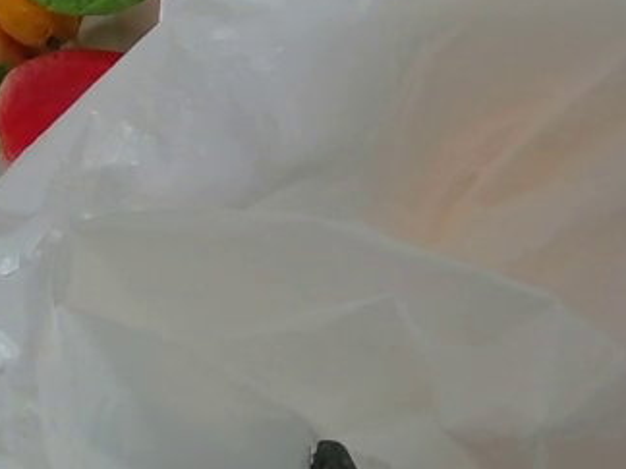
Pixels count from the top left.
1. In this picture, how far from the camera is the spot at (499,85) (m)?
about 0.218 m
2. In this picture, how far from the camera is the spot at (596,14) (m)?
about 0.206 m
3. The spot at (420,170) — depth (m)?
about 0.227 m
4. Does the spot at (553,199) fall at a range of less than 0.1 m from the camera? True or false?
false
